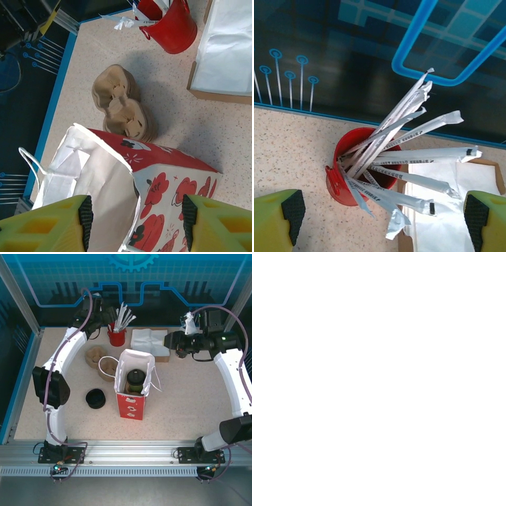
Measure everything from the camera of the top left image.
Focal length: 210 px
Q: The paper bag at [174, 195]: nearer than 5 inches to the end effector's fingertips?
A: No
